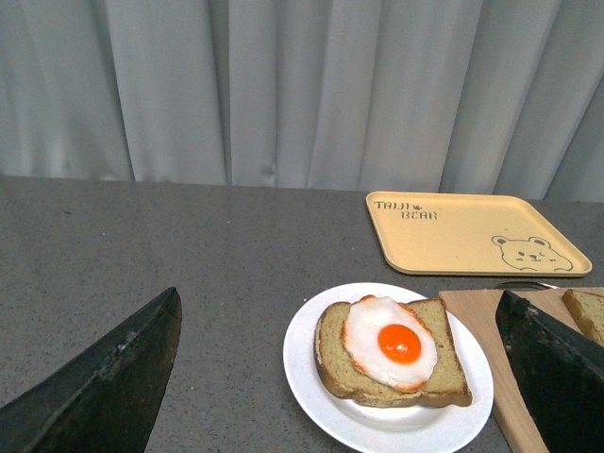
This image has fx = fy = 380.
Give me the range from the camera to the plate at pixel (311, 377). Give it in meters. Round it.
0.35
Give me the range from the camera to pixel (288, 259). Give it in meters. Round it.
0.54
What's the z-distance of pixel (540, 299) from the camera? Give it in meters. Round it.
0.49
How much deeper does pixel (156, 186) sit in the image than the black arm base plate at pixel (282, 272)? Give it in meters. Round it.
no black arm base plate in view
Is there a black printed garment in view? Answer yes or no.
no
